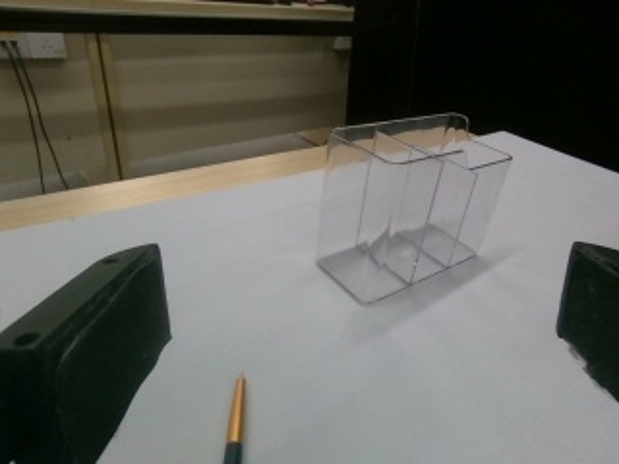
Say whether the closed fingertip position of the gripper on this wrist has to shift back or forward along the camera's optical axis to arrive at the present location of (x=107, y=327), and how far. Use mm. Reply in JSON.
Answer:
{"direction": "back", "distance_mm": 43}

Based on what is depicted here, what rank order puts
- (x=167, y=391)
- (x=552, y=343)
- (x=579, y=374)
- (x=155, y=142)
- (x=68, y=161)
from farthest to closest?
(x=155, y=142) > (x=68, y=161) > (x=552, y=343) > (x=579, y=374) > (x=167, y=391)

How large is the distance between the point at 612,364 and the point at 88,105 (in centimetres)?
147.2

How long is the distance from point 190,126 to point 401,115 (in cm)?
78.2

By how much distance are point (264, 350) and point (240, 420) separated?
0.05m

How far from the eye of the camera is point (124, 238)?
1.035 feet

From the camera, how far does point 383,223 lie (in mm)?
244

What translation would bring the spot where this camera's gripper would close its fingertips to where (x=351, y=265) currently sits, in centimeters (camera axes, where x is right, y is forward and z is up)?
(1.5, 16.3, -1.5)

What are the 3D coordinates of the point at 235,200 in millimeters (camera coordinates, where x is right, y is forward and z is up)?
(-67, 382, 29)

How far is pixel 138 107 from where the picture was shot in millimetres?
1388

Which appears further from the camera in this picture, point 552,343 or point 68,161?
point 68,161

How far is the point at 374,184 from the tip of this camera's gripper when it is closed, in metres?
0.13

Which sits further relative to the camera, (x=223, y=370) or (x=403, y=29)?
(x=403, y=29)

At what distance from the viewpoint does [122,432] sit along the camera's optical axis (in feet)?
0.62

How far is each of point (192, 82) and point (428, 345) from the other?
4.705 ft

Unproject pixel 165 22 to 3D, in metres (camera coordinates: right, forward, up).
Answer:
(-0.326, 0.955, 0.475)

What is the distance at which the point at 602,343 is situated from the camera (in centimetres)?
6.8

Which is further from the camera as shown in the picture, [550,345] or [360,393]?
[550,345]

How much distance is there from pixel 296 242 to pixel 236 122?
1.42m

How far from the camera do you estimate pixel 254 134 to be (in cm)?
173.5

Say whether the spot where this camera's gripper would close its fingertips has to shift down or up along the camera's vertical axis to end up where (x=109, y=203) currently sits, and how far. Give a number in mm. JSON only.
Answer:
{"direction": "up", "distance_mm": 34}

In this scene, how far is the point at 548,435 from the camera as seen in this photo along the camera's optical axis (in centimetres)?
20.4

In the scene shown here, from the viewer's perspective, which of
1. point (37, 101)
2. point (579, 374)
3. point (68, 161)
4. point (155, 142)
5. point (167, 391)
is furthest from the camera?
point (155, 142)

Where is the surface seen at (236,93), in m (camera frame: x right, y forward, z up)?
(-0.273, 1.596, 0.523)

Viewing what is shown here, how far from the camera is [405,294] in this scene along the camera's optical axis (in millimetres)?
288

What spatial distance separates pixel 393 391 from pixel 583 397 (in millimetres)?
107

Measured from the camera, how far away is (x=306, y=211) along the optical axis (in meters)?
0.38
